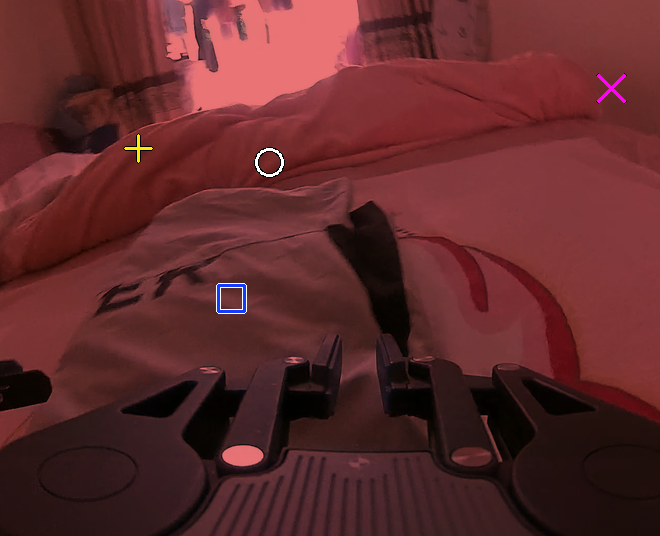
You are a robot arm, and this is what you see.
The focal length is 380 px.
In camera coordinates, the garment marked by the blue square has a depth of 250 mm.
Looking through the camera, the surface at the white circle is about 675 mm away.
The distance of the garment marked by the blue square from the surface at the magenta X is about 1538 mm.
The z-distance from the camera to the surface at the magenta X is 1053 mm.
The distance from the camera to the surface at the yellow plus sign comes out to 661 mm.
